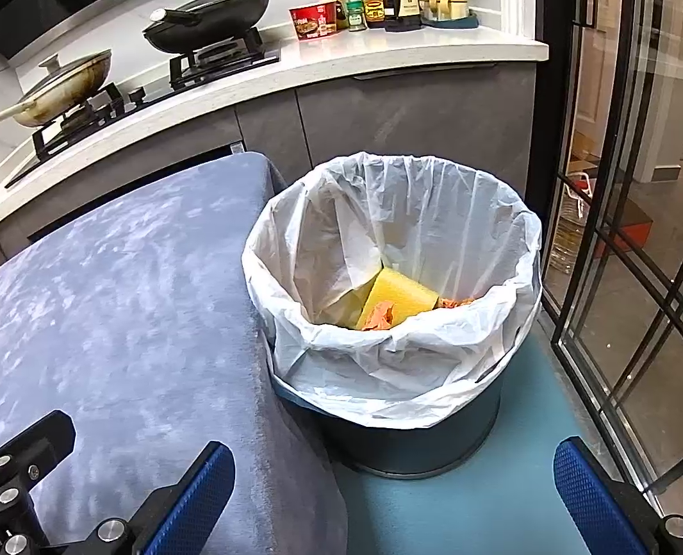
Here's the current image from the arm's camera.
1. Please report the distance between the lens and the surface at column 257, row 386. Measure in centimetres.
around 24.0 centimetres
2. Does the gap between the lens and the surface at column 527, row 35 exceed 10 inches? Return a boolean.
true
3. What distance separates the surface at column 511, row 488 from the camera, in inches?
around 15.1 inches
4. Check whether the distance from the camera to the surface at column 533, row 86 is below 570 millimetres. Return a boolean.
false
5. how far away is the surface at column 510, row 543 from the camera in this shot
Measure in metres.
around 0.339 metres
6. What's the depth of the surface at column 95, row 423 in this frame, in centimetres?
around 23.5 centimetres
